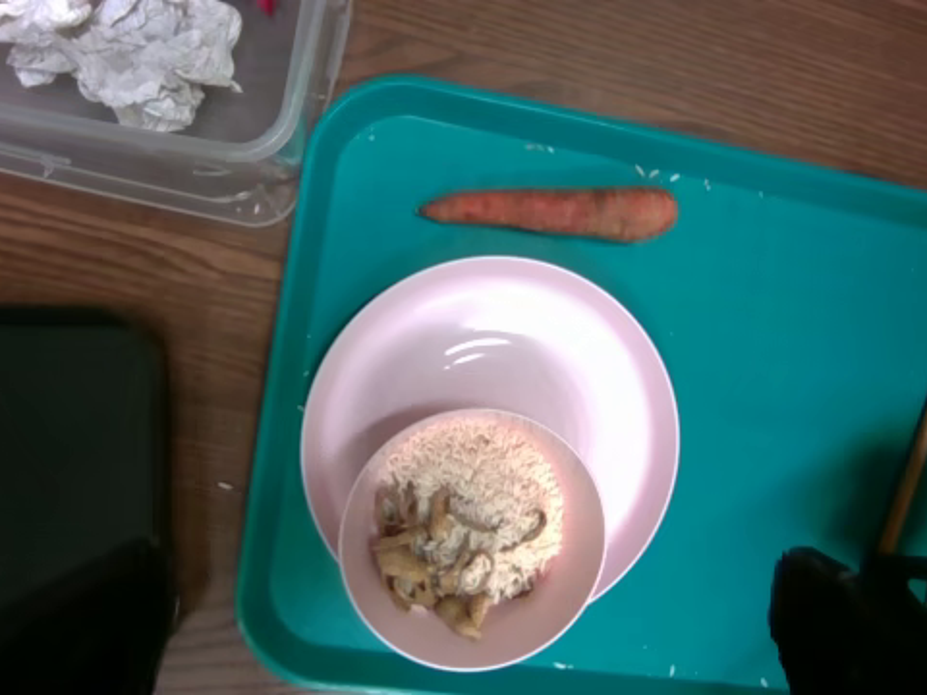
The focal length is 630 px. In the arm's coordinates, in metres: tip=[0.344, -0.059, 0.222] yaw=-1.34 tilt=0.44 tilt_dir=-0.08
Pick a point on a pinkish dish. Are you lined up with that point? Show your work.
Pinkish dish: pixel (493, 348)
Where the gripper would land: (407, 400)
Error right in the image: about 0.043 m
Error up in the image: about 0.026 m
Image right, in the arm's axes = (cos(yaw), sin(yaw)) = (cos(-1.34), sin(-1.34)) = (0.229, -0.973)
Image up, in the arm's axes = (-sin(yaw), cos(yaw)) = (0.973, 0.229)
Move = error right * image right + error up * image up = 0.043 * (0.229, -0.973) + 0.026 * (0.973, 0.229) = (0.035, -0.036) m
Goal = tip + move = (0.344, -0.059) + (0.035, -0.036) = (0.379, -0.095) m
Distance to move = sqrt(0.035^2 + (-0.036)^2) = 0.050 m
Lined up (within 0.02 m)? 0.050 >= 0.02, so no
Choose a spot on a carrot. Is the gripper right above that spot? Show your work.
Carrot: pixel (553, 209)
Where the gripper would land: (407, 400)
Error right in the image: about 0.067 m
Error up in the image: about 0.093 m
Image right, in the arm's axes = (cos(yaw), sin(yaw)) = (cos(-1.34), sin(-1.34)) = (0.229, -0.973)
Image up, in the arm's axes = (-sin(yaw), cos(yaw)) = (0.973, 0.229)
Move = error right * image right + error up * image up = 0.067 * (0.229, -0.973) + 0.093 * (0.973, 0.229) = (0.106, -0.044) m
Goal = tip + move = (0.344, -0.059) + (0.106, -0.044) = (0.450, -0.103) m
Distance to move = sqrt(0.106^2 + (-0.044)^2) = 0.115 m
Lined up (within 0.02 m)? 0.115 >= 0.02, so no
